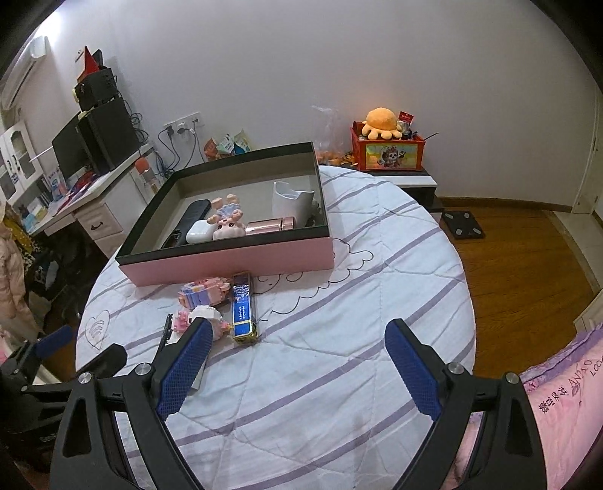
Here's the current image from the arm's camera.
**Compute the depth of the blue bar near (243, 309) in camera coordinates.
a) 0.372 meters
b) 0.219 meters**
b)

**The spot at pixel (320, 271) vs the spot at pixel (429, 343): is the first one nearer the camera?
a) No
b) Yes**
a)

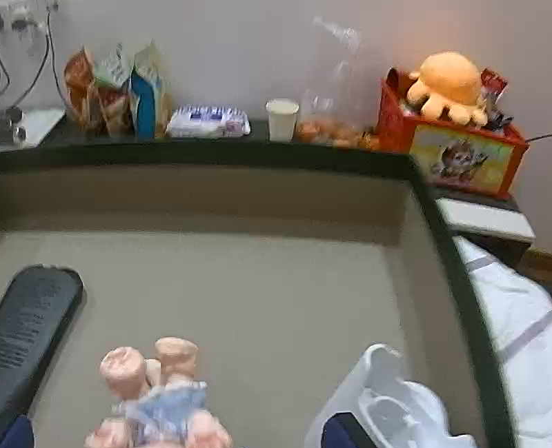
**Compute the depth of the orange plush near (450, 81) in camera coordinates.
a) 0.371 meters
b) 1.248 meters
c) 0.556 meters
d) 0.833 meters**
d)

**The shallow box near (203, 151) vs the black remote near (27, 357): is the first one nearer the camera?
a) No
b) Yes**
a)

